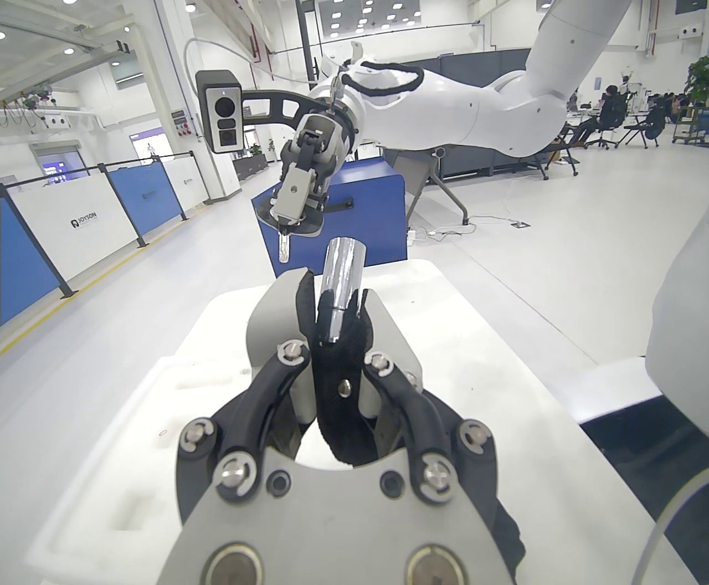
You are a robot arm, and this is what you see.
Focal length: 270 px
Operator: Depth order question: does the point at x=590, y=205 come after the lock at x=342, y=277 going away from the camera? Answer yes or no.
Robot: Yes
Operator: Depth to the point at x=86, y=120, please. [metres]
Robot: 4.827 metres
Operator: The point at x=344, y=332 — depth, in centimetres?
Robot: 11.5 centimetres
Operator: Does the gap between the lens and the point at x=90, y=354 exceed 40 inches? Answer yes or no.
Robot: Yes
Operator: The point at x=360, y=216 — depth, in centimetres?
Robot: 69.6 centimetres
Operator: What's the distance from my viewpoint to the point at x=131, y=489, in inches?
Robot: 10.6 inches
